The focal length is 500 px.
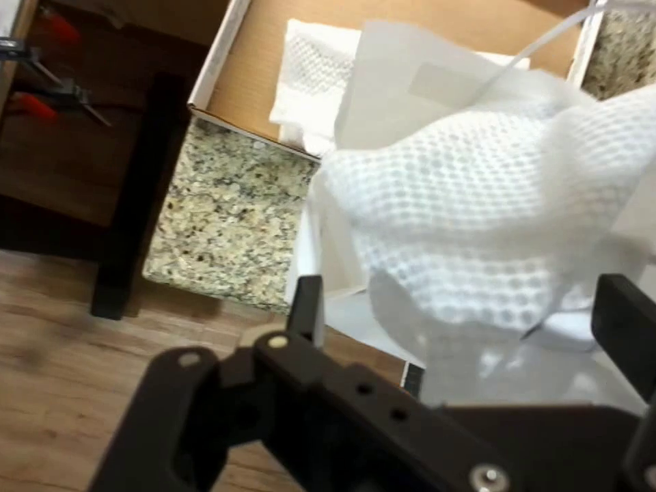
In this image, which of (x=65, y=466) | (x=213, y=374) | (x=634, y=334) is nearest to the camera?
(x=213, y=374)

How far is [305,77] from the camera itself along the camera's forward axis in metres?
0.552

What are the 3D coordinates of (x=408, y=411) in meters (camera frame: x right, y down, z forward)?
(0.014, 0.029, 0.086)

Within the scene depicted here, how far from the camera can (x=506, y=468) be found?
0.069m

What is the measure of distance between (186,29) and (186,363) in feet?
4.372

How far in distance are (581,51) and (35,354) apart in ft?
4.521

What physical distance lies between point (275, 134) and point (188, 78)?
928 millimetres

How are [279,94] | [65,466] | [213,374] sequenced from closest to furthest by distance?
[213,374] → [279,94] → [65,466]

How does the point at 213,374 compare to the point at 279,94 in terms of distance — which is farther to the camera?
the point at 279,94

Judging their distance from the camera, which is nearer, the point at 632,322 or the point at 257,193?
the point at 632,322

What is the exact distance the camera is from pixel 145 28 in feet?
4.620

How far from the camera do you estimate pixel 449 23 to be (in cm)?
60.8

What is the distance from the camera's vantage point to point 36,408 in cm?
131.6

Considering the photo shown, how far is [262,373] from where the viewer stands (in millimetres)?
112

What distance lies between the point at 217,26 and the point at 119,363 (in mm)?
869

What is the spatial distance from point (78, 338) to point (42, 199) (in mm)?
373

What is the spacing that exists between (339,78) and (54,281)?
3.593 ft

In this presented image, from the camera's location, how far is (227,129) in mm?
581

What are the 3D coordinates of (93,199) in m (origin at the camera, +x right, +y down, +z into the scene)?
(-0.607, -0.120, 1.365)

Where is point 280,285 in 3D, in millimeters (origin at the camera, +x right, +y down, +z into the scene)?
(-52, 44, 563)

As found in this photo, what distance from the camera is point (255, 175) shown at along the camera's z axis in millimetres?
577

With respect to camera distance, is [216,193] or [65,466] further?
[65,466]

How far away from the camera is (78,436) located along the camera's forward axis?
4.302ft
